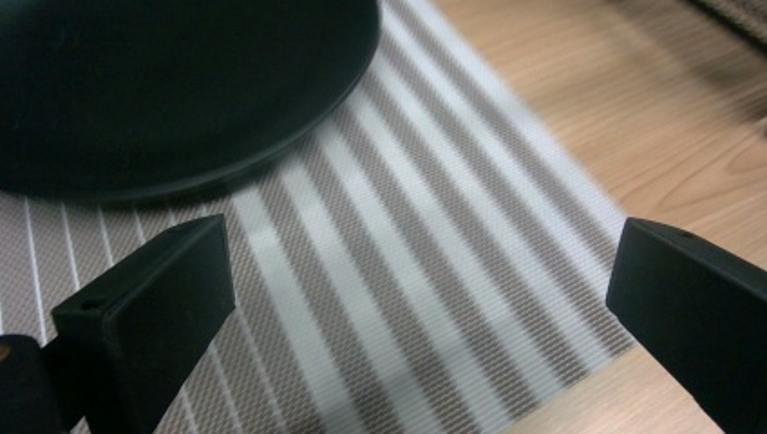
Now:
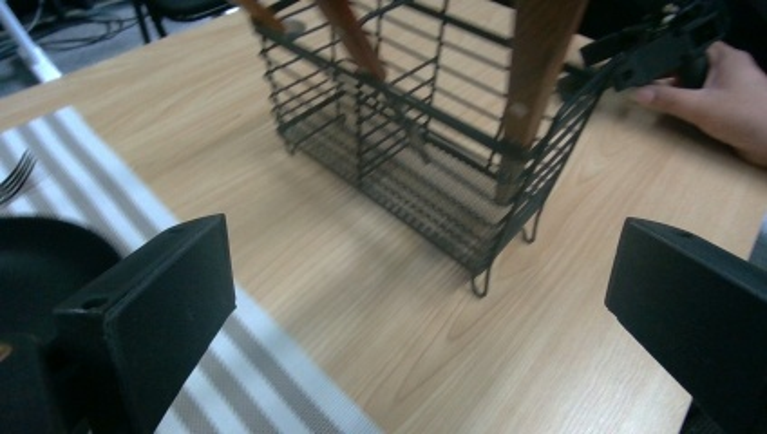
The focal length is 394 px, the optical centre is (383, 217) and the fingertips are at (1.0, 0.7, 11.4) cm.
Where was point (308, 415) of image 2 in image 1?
[551, 188]
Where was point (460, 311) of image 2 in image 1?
[745, 147]
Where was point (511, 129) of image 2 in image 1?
out of view
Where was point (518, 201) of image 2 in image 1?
out of view
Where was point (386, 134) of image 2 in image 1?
out of view
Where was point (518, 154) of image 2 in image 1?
out of view
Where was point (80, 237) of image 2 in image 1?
out of view
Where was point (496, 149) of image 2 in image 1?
out of view
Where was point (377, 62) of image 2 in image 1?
out of view
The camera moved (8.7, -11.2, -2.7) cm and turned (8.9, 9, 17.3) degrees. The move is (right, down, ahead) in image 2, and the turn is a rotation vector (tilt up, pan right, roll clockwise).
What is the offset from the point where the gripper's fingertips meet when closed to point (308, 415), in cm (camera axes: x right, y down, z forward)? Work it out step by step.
Same point in image 1: (551, 188)
Lens distortion: small
With the camera's turn undone = (551, 188) rotated by (-8.9, -9, -17.3) degrees = (476, 211)
Disparity in y = 211 − 415 = -204 px
Pixels from centre = 211 − 217 = -6 px
Depth = (focal length × move down − pixels from centre × move ahead) / disparity = (394 × (-11.2) − (-6) × (-2.7)) / (-204) = (-4412.8 − 16.2) / (-204) = -4429 / (-204) = 21.7 cm
Right of the camera = (x − centre x) × depth / focal length = (308 − 383) × 21.7 / 394 = -4.1 cm
Down from the camera = (y − centre y) × depth / focal length = (415 − 217) × 21.7 / 394 = 10.9 cm
From the fingertips = (right, down, depth) − fingertips = (-4.1, 10.9, 21.7) − (1.0, 0.7, 11.4) = (-5.1, 10.2, 10.3) cm
Between the fingers? no
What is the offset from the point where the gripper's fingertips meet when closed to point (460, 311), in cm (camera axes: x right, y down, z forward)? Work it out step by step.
Same point in image 1: (745, 147)
Lens distortion: small
With the camera's turn undone = (745, 147) rotated by (-8.9, -9, -17.3) degrees = (614, 131)
Disparity in y = 131 − 311 = -180 px
Pixels from centre = 131 − 217 = -86 px
Depth = (focal length × move down − pixels from centre × move ahead) / disparity = (394 × (-11.2) − (-86) × (-2.7)) / (-180) = (-4412.8 − 232.2) / (-180) = -4645 / (-180) = 25.8 cm
Right of the camera = (x − centre x) × depth / focal length = (460 − 383) × 25.8 / 394 = 5.0 cm
Down from the camera = (y − centre y) × depth / focal length = (311 − 217) × 25.8 / 394 = 6.2 cm
From the fingertips = (right, down, depth) − fingertips = (5.0, 6.2, 25.8) − (1.0, 0.7, 11.4) = (4.0, 5.5, 14.4) cm
Between the fingers? no
